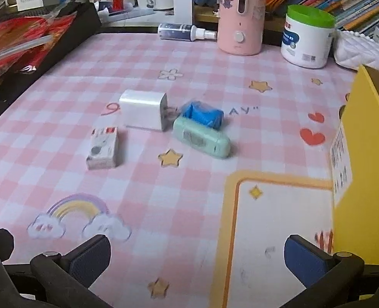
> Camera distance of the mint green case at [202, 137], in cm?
Roughly 30.4 cm from the viewpoint.
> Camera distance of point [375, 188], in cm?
Roughly 16.9 cm from the viewpoint.
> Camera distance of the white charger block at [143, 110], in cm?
Roughly 32.2 cm from the viewpoint.
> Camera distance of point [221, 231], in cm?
Roughly 24.4 cm from the viewpoint.
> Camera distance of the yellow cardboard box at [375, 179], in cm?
Roughly 17.3 cm from the viewpoint.
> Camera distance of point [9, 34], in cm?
Roughly 50.7 cm from the viewpoint.
